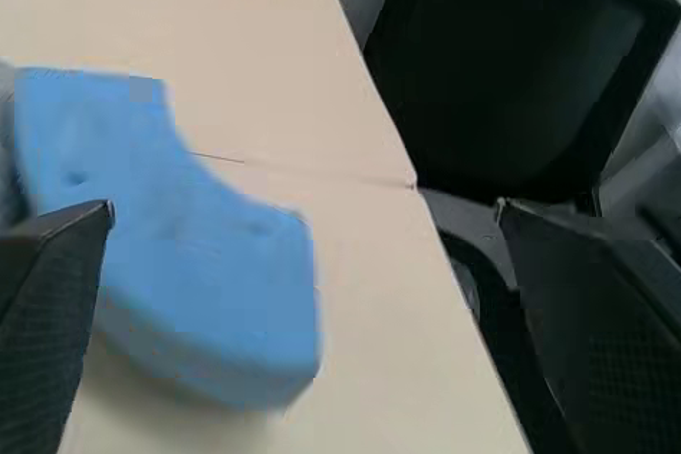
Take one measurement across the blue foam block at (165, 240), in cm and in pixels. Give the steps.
Real span ≈ 12.0 cm
Edges: (15, 93), (309, 381)
Span in pixels = √((309 - 15)² + (381 - 93)²) = 412 px
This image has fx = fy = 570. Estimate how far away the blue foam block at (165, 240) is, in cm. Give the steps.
Distance = focal length · real span / span in pixels = 570 · 12.0 / 412 = 16.6 cm
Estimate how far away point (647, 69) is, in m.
0.82
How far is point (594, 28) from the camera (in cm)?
79.5
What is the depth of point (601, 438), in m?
0.07
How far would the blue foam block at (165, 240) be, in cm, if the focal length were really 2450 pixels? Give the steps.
Distance = focal length · real span / span in pixels = 2450 · 12.0 / 412 = 71.4 cm
